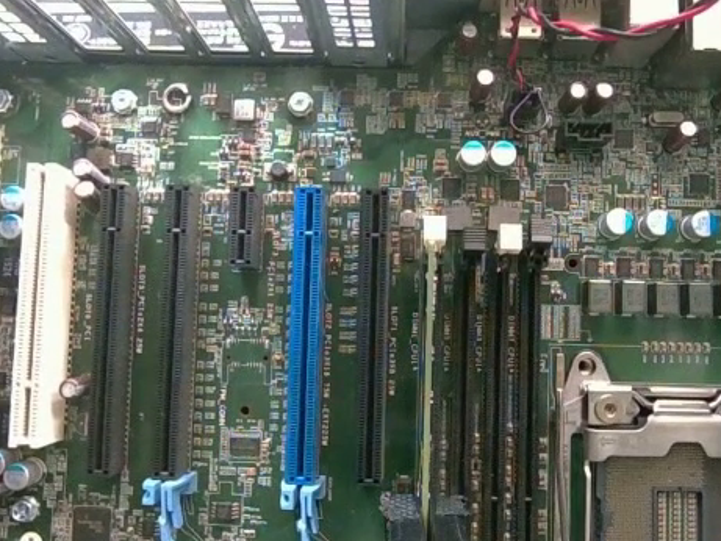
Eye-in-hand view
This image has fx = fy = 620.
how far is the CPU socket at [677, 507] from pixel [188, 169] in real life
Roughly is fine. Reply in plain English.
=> They're about 0.19 m apart.
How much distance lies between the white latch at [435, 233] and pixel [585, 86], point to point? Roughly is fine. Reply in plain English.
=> It's about 0.07 m.
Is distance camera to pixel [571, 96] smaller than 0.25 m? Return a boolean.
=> true
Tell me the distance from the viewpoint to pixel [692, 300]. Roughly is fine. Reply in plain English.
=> Depth: 0.18 m.
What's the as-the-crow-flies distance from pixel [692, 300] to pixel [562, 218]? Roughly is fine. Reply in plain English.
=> Straight line: 0.05 m.
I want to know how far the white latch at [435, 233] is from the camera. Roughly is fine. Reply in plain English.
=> Somewhere near 0.18 m.
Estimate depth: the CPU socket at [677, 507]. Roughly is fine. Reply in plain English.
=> Close to 0.18 m.
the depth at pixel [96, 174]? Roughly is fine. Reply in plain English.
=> Roughly 0.20 m from the viewpoint.
